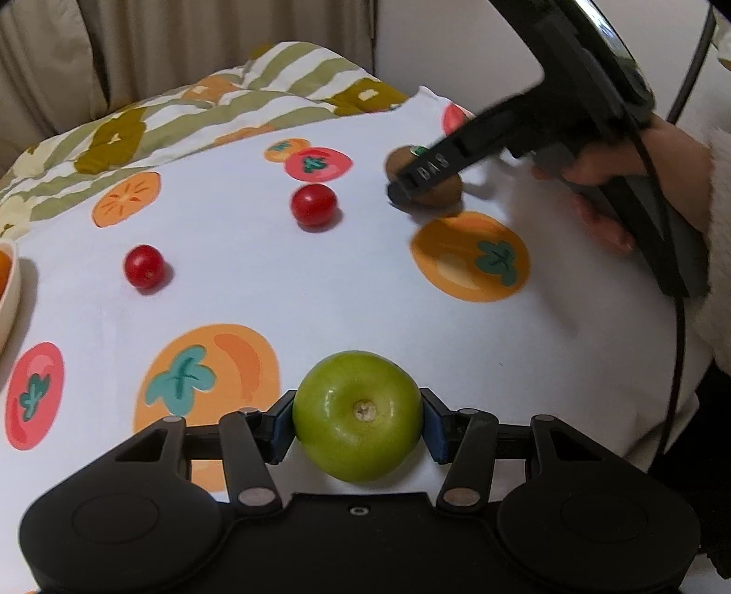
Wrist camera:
Point x=308, y=188 or point x=579, y=475: which one is nearer the camera? Answer in JSON. -> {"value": "point x=579, y=475"}
Pick the nearer of point x=397, y=349 and point x=341, y=204. Answer in JSON. -> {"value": "point x=397, y=349"}
What distance separates point x=341, y=204 from point x=579, y=475 in centimeters? Roughly is fine. Answer in JSON. -> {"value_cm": 24}
What depth does the camera see point x=509, y=358 at in centimeters? Roughly is fine. Answer in JSON. -> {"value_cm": 19}
